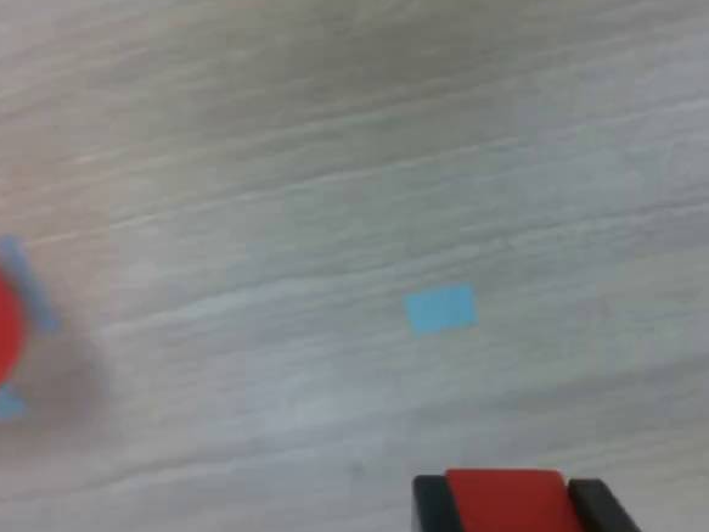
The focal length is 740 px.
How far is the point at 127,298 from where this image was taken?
0.302m

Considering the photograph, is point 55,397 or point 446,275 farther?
point 55,397

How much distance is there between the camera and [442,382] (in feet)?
1.050

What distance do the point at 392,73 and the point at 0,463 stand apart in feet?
0.818

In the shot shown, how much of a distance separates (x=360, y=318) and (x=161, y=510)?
5.62 inches

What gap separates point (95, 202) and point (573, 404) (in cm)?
21.4

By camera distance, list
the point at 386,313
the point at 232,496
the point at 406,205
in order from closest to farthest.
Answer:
the point at 406,205
the point at 386,313
the point at 232,496

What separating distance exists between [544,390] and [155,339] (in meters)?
0.167

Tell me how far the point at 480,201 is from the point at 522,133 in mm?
29

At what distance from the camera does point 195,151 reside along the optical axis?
0.271m

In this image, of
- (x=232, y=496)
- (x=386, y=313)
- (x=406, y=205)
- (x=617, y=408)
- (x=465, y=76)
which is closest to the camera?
(x=465, y=76)

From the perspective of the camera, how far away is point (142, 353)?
1.031ft

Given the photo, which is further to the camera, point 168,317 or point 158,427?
point 158,427

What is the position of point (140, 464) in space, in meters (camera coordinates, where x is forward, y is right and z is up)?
(0.343, -0.098, -0.091)

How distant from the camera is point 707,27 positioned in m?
0.249

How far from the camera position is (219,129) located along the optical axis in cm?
26.7

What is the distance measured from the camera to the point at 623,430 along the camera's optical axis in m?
0.330

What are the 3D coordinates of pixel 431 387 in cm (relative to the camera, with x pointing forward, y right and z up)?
(32.1, 3.3, -5.3)

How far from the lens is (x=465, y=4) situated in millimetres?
246

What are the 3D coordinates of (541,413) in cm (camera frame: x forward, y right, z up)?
(32.7, 8.2, -6.5)

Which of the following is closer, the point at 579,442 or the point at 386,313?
the point at 386,313

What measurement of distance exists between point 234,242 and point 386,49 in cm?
9.4

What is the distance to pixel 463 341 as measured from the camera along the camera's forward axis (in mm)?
310
